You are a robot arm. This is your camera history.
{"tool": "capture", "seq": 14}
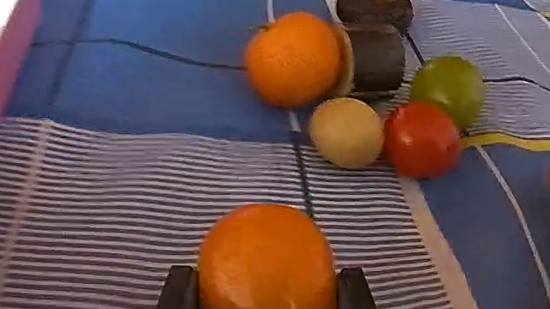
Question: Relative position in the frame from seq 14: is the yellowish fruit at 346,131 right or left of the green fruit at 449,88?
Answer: left

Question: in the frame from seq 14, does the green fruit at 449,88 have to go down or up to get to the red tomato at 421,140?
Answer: down

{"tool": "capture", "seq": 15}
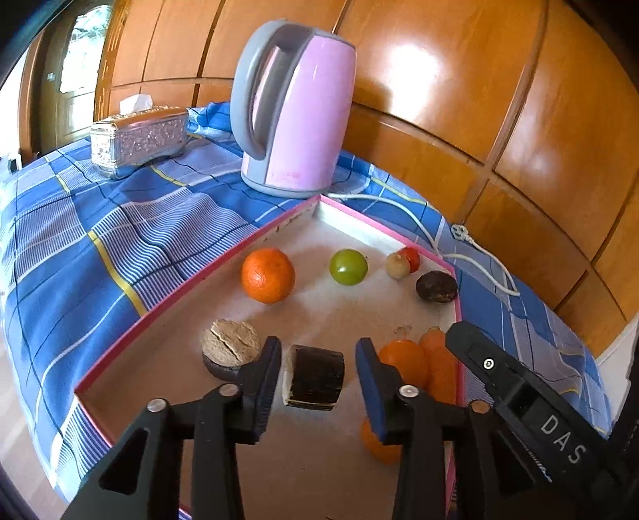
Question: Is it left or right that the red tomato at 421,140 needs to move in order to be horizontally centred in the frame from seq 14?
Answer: left

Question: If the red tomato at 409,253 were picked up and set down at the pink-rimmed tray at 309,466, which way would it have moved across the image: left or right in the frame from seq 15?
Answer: left

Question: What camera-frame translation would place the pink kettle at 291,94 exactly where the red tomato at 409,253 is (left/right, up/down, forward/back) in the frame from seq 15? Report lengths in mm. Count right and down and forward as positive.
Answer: (131, 187, 27)

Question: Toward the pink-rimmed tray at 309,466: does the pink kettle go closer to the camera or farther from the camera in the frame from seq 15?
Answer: closer

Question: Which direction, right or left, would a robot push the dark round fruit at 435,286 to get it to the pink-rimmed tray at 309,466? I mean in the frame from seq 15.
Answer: left

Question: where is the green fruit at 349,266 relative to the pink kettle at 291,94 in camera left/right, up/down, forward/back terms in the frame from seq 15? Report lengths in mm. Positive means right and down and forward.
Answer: (56, 204, -27)

